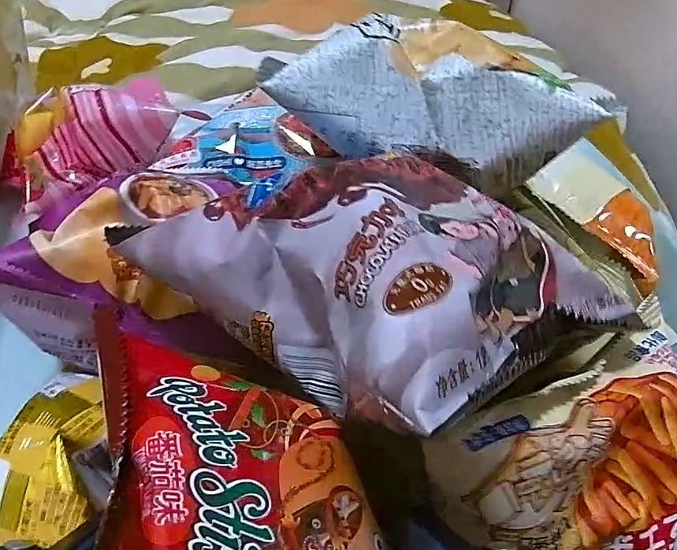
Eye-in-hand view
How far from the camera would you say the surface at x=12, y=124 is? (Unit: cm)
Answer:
about 32.8 cm
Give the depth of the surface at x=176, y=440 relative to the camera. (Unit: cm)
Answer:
about 12.3 cm
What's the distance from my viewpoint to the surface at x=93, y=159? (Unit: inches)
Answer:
about 10.1 in
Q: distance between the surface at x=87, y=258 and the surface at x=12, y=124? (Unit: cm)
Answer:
about 21.8 cm
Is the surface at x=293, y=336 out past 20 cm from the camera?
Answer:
no
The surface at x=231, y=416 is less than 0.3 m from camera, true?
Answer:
yes
